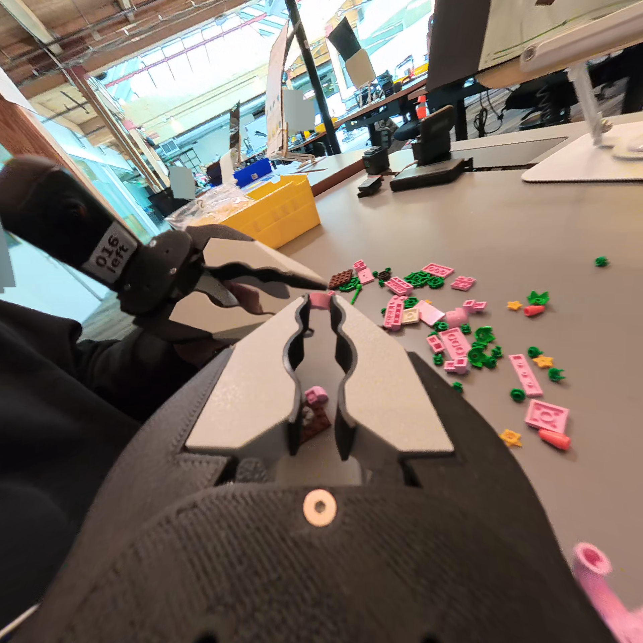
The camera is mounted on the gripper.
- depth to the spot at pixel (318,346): 28 cm
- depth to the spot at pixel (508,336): 20 cm
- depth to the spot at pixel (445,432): 7 cm
